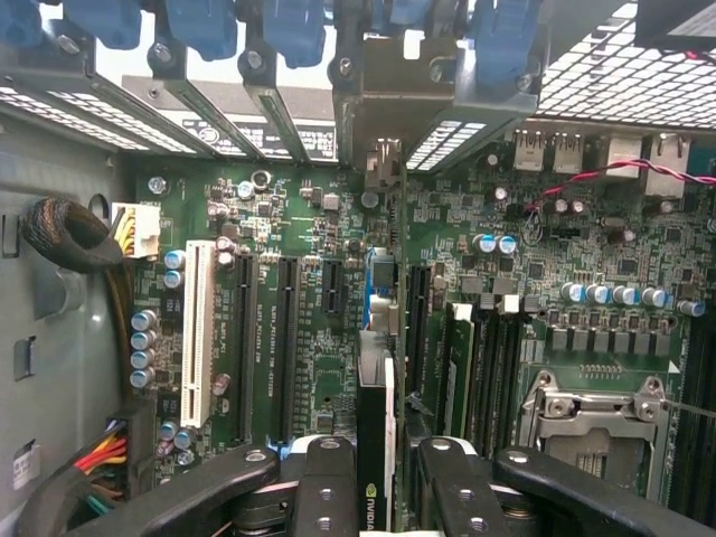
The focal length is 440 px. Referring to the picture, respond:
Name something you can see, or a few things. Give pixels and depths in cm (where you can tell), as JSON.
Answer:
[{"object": "dark green motherboard", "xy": [559, 242], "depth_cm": 21.2}, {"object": "gpu", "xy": [374, 415]}]

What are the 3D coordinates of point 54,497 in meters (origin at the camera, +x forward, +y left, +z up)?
(0.156, 0.109, -0.080)

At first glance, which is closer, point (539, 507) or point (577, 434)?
point (539, 507)

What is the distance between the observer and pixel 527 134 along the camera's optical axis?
7.52 inches

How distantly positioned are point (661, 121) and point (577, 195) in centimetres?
4.6

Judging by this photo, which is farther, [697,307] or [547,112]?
[697,307]

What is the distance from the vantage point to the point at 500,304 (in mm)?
198

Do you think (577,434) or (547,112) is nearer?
(547,112)

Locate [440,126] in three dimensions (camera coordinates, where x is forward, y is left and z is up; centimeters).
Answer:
(12.1, -2.3, 4.1)

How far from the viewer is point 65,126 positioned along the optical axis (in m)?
0.15

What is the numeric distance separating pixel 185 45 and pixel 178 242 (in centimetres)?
12.7

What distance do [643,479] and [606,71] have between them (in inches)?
8.07

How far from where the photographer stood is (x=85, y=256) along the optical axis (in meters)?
0.15

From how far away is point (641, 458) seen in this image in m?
0.22

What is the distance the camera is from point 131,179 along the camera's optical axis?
0.673 feet

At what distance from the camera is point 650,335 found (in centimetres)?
21.6

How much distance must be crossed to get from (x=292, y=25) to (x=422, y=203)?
0.13 m

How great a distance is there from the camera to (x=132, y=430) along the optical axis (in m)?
0.19
